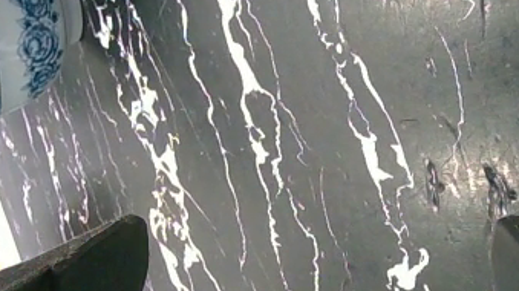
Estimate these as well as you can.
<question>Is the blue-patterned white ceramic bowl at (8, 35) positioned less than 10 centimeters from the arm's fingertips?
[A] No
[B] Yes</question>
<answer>[A] No</answer>
